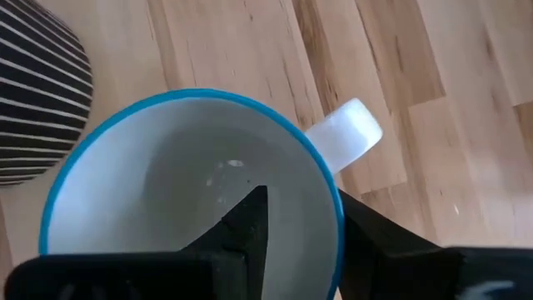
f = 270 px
1. the depth at the striped pot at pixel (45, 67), in mm? Roughly is fine. Format: JSON
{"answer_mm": 142}
2. Work out how far left or right the striped pot is from the claw. [mm] Roughly is fine. Format: JSON Count right as positive.
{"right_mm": -131}
